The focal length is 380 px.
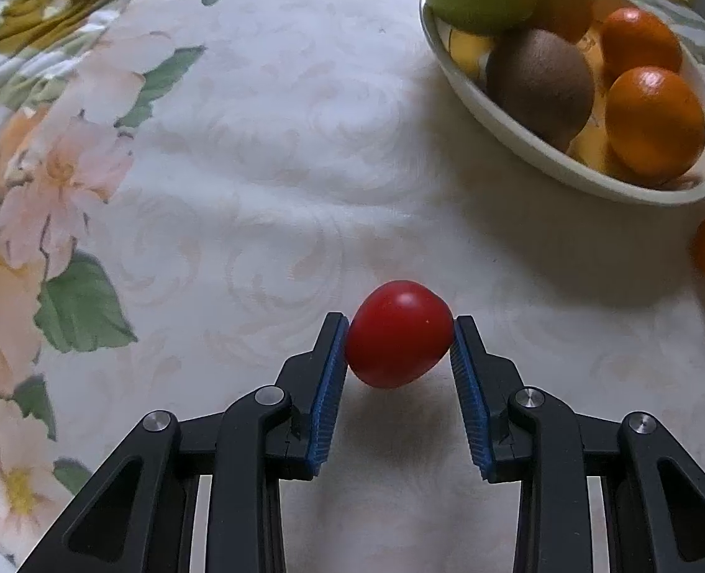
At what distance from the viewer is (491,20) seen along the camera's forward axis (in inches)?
5.02

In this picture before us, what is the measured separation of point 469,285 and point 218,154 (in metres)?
0.13

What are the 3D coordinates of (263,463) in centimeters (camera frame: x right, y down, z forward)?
(-1.8, 3.5, 6.8)

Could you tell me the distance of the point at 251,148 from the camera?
0.17m

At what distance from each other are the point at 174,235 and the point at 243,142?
54 millimetres

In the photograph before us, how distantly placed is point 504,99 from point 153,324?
172 millimetres

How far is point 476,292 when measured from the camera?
5.77 inches

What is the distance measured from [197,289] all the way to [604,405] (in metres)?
0.18

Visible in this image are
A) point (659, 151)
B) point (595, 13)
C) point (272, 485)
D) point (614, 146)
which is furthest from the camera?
point (595, 13)

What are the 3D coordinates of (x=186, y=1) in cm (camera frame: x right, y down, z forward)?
(-13.2, -19.9, 20.4)

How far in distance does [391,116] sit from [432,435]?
0.465 feet

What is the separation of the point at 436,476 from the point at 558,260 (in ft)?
0.34

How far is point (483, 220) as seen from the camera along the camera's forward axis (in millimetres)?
154

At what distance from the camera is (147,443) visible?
0.07m

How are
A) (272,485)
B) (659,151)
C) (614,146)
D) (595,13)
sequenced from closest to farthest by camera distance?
(272,485)
(659,151)
(614,146)
(595,13)

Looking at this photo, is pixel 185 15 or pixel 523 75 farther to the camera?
pixel 185 15

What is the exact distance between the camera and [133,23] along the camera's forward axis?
0.20 m

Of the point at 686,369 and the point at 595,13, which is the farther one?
the point at 595,13

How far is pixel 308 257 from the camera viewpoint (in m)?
0.15

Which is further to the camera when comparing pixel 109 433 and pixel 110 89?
pixel 110 89

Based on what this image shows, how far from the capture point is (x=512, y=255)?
5.89 inches

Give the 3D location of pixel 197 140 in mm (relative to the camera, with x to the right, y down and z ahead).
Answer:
(-78, -68, 168)

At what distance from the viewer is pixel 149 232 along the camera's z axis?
0.513 ft
